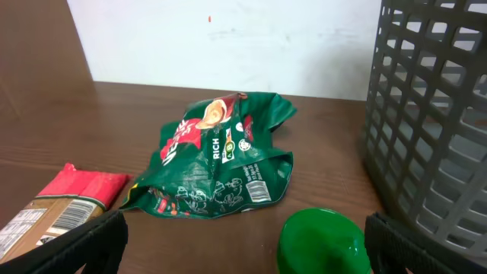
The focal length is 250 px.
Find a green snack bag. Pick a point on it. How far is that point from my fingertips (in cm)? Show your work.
Where the fingertips would meet: pixel (242, 225), depth: about 9.5 cm
Green snack bag: pixel (217, 174), depth: about 27.3 cm
Forward = object depth - fingertip depth = 27.3 - 9.5 = 17.8 cm
Right of the fingertips: about -3.0 cm
Down from the fingertips: about 0.7 cm
Distance = sqrt(forward^2 + right^2 + down^2) = sqrt(17.8^2 + (-3.0)^2 + 0.7^2) = 18.1 cm
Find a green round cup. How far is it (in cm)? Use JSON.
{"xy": [322, 248], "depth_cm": 18.0}
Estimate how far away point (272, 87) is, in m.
0.614
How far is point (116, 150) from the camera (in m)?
0.419
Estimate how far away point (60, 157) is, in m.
0.403
